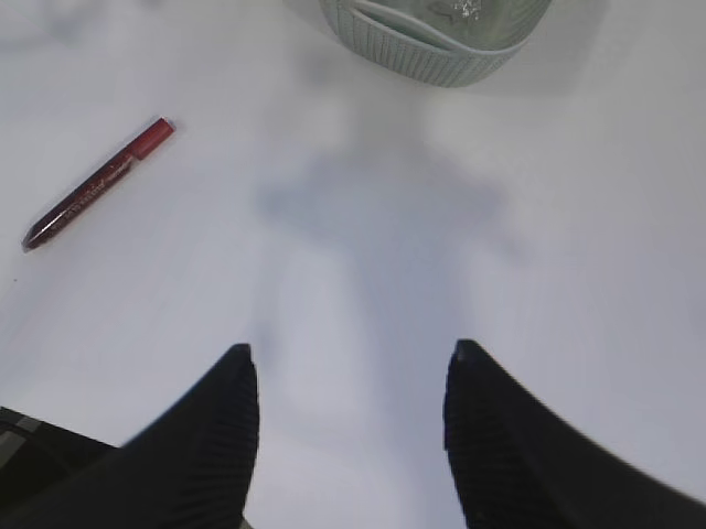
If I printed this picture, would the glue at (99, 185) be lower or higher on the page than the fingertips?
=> Higher.
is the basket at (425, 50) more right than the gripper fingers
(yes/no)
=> Yes.
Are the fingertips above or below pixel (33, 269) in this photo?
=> Below.
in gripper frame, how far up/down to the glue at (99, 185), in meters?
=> 0.047 m down.
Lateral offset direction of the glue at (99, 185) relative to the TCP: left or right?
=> Left.
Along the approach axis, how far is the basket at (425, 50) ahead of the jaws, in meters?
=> Roughly 0.255 m.
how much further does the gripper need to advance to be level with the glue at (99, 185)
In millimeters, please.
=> Roughly 266 mm.
